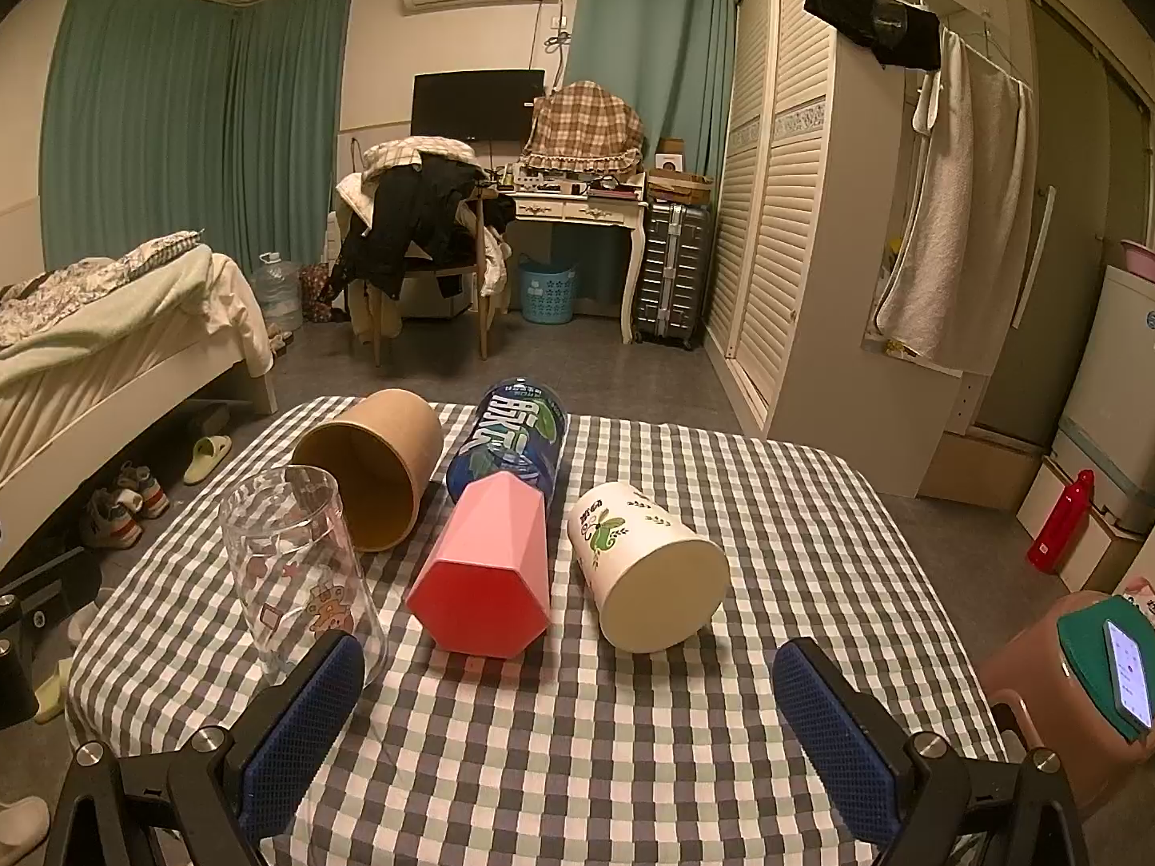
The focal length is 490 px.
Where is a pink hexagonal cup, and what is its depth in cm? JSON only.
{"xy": [486, 577], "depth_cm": 21.2}
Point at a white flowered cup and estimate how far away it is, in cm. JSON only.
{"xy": [651, 569], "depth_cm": 22.2}
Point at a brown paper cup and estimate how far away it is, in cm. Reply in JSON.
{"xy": [371, 469], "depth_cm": 34.6}
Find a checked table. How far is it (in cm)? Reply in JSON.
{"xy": [571, 796], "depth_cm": 18.2}
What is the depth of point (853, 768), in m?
0.064
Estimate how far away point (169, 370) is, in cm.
97.9
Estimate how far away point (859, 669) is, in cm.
24.4
